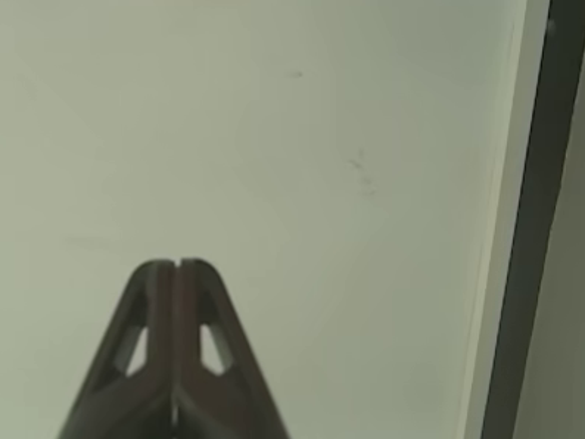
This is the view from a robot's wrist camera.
**Question:** If you measured straight from the point at (345,184) to the point at (388,430) with a ruler, what would you get?
(A) 31 cm
(B) 52 cm
**Answer:** A

**Question:** how far the point at (383,411) from the point at (467,150)
(A) 20 cm
(B) 30 cm
**Answer:** B

**Question:** How far away does the point at (510,413) sit from the point where this was shot?
(A) 32 cm
(B) 83 cm
(C) 51 cm
(D) 20 cm
**Answer:** B

**Question:** What is the direct line distance between the point at (428,330) and the point at (510,413)?
(A) 6 cm
(B) 9 cm
(C) 27 cm
(D) 16 cm
**Answer:** D

**Question:** the point at (345,184) further than 100 cm from cam
(A) Yes
(B) No
**Answer:** B

**Question:** Say whether the point at (383,411) is located less than 200 cm from the camera that shot this.
(A) No
(B) Yes
**Answer:** B

**Question:** depth of the point at (400,363)
(A) 13 cm
(B) 43 cm
(C) 24 cm
(D) 78 cm
**Answer:** D

**Question:** Report the depth value at the point at (388,430).
(A) 621 cm
(B) 315 cm
(C) 81 cm
(D) 160 cm
**Answer:** C

